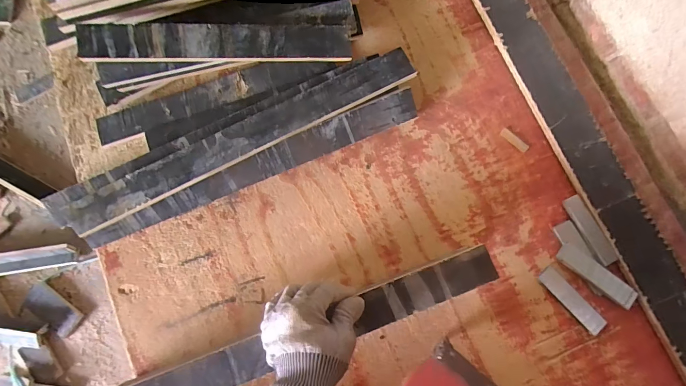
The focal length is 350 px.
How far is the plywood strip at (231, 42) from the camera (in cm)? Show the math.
Edges: (77, 42), (351, 42)
True size: about 38.6 cm
Size in the image = 351 - 77 = 274 px
Distance from the camera = focal length * true size / size in the image = 350 * 38.6 / 274 = 49.3 cm
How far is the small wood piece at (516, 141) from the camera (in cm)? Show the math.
Edges: (501, 129), (527, 150)
True size: about 5.1 cm
Size in the image = sqrt((527 - 501)^2 + (150 - 129)^2) = 33 px
Distance from the camera = focal length * true size / size in the image = 350 * 5.1 / 33 = 54.1 cm
